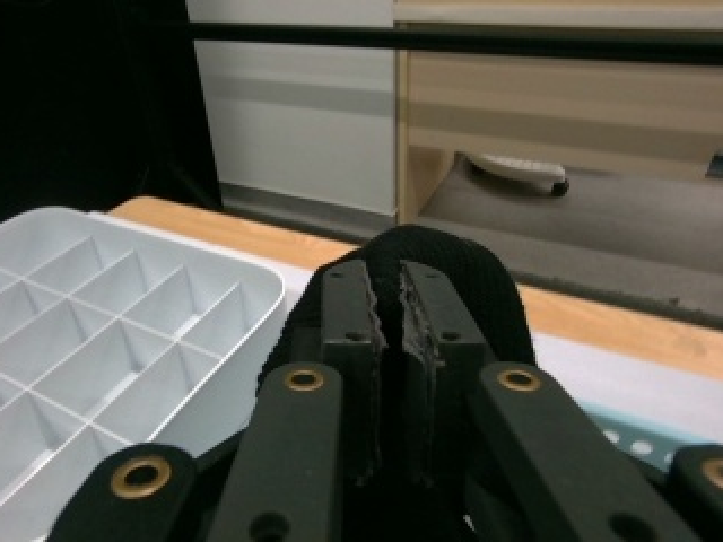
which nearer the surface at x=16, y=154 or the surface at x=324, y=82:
surface at x=16, y=154
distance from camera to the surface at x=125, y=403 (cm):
31.3
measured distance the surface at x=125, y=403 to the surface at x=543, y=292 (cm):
38.8
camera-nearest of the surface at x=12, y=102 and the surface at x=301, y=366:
surface at x=301, y=366
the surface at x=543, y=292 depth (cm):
49.7
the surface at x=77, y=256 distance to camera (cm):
45.8
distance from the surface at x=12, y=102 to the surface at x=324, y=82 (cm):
82.2
